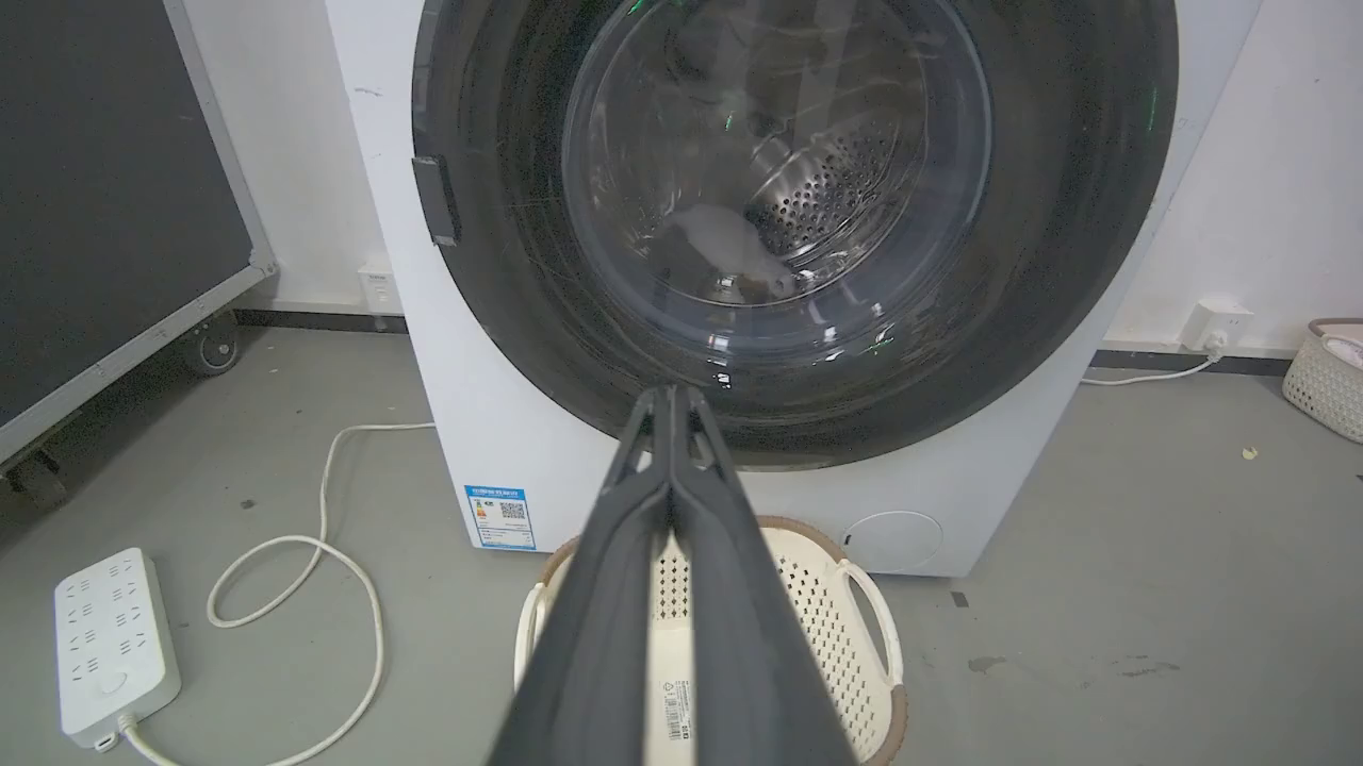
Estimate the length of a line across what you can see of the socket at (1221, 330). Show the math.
Actual size ≈ 11.2 cm
Endpoints: (1190, 315), (1240, 339)
Size in the image = √((1240 - 1190)² + (339 - 315)²) = 55 px
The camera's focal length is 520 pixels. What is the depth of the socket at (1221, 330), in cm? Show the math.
Depth = focal length × actual size / size in the image = 520 × 11.2 / 55 = 105.9 cm
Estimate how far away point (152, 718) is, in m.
0.500
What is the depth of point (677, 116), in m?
0.395
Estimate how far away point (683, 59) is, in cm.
36.9
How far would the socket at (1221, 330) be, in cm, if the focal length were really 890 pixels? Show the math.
Depth = focal length × actual size / size in the image = 890 × 11.2 / 55 = 181.2 cm
